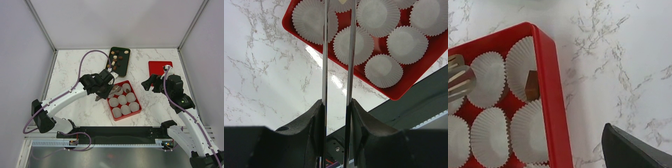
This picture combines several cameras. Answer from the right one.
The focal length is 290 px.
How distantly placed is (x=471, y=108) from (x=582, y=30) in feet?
0.61

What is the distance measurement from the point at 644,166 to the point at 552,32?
0.32 metres

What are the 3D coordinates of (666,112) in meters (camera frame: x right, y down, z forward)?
(0.114, 0.032, 0.333)

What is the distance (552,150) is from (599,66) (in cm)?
12.3

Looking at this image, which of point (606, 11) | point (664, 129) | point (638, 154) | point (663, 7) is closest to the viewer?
point (638, 154)

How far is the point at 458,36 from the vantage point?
0.47 m

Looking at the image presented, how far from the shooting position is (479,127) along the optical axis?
1.252ft

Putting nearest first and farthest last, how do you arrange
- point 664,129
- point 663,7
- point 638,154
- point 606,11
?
point 638,154, point 664,129, point 663,7, point 606,11

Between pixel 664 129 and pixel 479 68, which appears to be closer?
pixel 664 129

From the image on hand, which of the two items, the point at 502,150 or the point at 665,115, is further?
the point at 502,150

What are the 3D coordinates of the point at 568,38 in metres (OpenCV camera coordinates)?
(0.010, -0.060, 0.393)

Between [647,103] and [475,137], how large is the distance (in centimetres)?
21.9

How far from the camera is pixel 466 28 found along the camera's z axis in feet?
1.52

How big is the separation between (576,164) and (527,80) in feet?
0.40

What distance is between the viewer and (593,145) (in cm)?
35.3

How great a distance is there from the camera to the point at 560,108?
0.35m

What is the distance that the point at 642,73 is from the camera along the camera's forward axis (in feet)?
1.15

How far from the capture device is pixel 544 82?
1.080 feet

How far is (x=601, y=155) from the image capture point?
0.35m

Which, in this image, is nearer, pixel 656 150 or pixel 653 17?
pixel 656 150

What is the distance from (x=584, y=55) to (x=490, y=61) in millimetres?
130

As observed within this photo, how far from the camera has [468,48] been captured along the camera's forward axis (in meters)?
0.39

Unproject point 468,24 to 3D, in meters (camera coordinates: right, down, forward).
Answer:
(-0.148, -0.097, 0.463)
